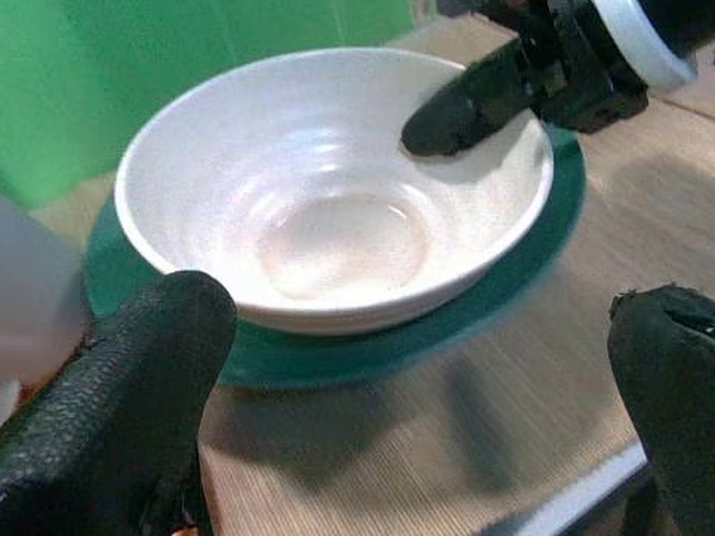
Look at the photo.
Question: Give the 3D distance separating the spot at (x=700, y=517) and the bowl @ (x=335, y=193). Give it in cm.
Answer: roughly 23.4 cm

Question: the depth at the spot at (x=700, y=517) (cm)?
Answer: roughly 7.6 cm

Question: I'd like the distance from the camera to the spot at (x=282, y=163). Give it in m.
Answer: roughly 0.292 m

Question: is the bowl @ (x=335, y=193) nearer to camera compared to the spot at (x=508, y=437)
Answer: no

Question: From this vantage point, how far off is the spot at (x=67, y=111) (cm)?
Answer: roughly 35.7 cm

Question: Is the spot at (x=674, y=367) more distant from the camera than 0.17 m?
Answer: no

